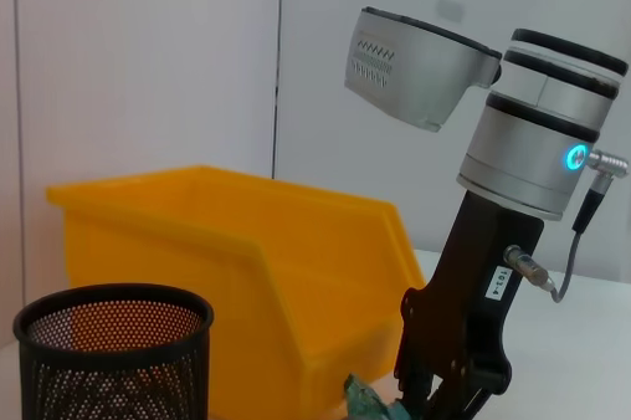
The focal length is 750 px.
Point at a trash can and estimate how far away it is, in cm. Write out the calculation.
Pixel: (113, 357)
Opposite edges: (21, 385), (206, 385)
Span in the image = 206 - 21 = 185 px
Actual span ≈ 7.4 cm
Depth = focal length · actual span / span in the image = 750 · 7.4 / 185 = 30.0 cm
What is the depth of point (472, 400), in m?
0.374
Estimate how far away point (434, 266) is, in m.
0.784
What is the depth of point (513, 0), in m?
0.771
